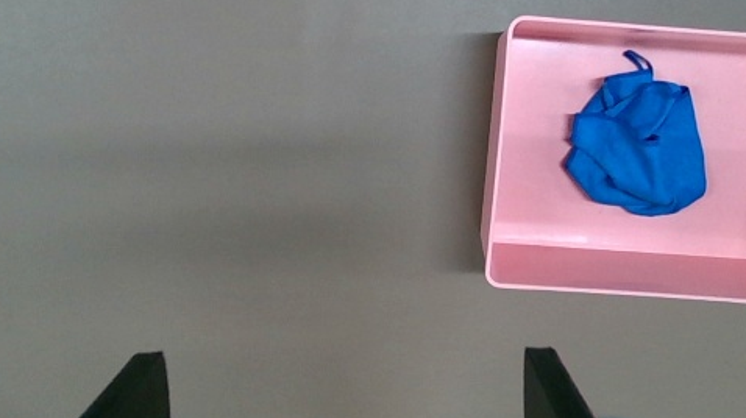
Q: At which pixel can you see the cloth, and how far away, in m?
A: (639, 147), 0.580 m
